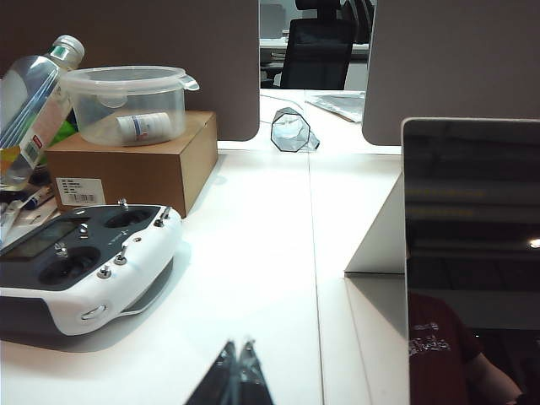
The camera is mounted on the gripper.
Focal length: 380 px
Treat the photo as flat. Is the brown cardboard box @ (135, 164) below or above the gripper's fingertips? above
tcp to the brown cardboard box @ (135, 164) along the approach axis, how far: 38.4 centimetres
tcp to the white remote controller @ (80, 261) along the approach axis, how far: 20.5 centimetres
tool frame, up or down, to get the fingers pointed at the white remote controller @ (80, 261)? down
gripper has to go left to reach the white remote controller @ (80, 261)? yes
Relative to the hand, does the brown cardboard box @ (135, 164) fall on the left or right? left
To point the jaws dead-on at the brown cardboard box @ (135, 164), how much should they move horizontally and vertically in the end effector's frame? left 17.4 centimetres, then down 11.4 centimetres
